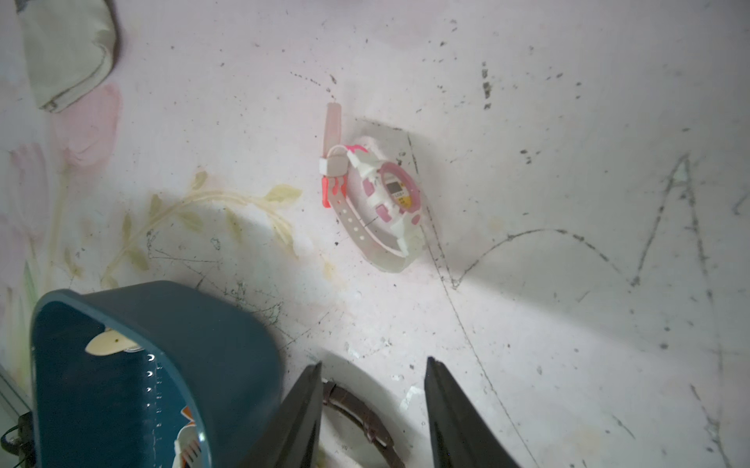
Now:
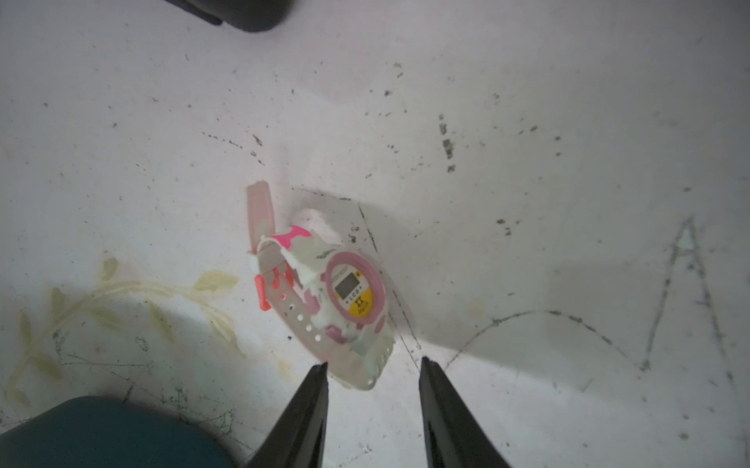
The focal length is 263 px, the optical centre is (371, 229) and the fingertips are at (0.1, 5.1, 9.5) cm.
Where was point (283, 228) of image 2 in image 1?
[347, 144]
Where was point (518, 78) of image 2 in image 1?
[551, 33]
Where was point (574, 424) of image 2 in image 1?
[568, 331]
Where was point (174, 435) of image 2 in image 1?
[232, 314]
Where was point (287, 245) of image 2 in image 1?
[352, 150]
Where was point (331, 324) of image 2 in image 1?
[381, 203]
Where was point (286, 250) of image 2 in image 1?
[351, 153]
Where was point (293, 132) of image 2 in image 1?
[363, 73]
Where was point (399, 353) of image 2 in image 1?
[425, 261]
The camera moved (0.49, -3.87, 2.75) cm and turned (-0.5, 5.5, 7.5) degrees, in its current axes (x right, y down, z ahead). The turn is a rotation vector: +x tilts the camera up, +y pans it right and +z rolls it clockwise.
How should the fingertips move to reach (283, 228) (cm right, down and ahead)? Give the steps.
Match in image 1: (347, 144)
Lens distortion: small, but non-square pixels can throw off triangulation
Depth ≈ 11.9 cm
Right of the camera = (x - centre x) * depth / focal length = (283 - 371) * 11.9 / 263 = -4.0 cm
Down from the camera = (y - centre y) * depth / focal length = (228 - 229) * 11.9 / 263 = 0.0 cm
From the fingertips = (right, down, depth) - fingertips = (-4.0, 0.0, 11.9) - (0.1, 5.1, 9.5) = (-4.1, -5.1, 2.4) cm
Is that point where the fingertips would close? no
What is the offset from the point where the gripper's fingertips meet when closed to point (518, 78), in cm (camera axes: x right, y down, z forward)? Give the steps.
Match in image 1: (551, 33)
Lens distortion: small, but non-square pixels can throw off triangulation
Depth ≈ 8.8 cm
Right of the camera ≈ 4.9 cm
Down from the camera ≈ -4.7 cm
From the fingertips = (right, down, depth) - fingertips = (4.9, -4.7, 8.8) - (0.1, 5.1, 9.5) = (4.8, -9.8, -0.7) cm
Is that point where the fingertips would close? no
